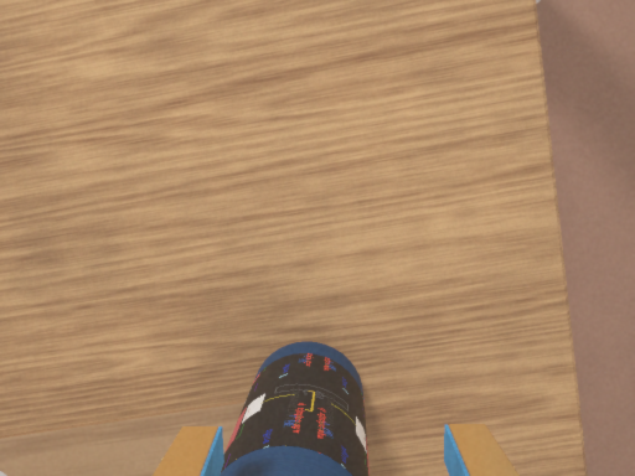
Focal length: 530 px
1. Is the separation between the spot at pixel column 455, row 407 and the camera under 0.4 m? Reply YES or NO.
YES
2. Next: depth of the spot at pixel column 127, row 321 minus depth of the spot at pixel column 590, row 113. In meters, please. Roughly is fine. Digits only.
-0.59
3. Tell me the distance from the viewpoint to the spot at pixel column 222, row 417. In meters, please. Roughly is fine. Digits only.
0.25
